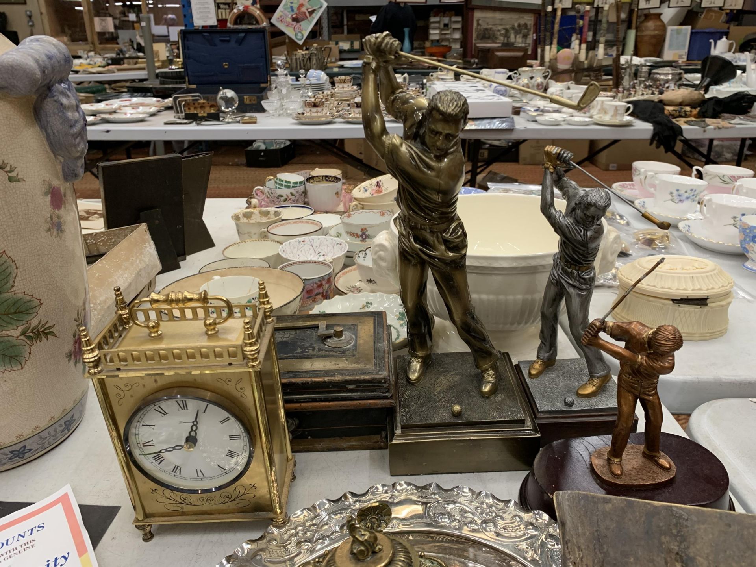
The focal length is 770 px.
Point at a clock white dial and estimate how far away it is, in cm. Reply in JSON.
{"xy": [188, 444], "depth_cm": 59.3}
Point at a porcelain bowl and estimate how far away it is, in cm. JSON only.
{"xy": [497, 257], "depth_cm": 74.2}
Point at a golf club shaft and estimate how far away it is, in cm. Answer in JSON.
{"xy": [627, 200], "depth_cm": 65.6}
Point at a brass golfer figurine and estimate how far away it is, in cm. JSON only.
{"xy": [425, 205], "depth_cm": 64.1}
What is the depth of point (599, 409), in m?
0.68
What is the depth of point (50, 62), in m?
0.61
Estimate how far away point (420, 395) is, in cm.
70.6
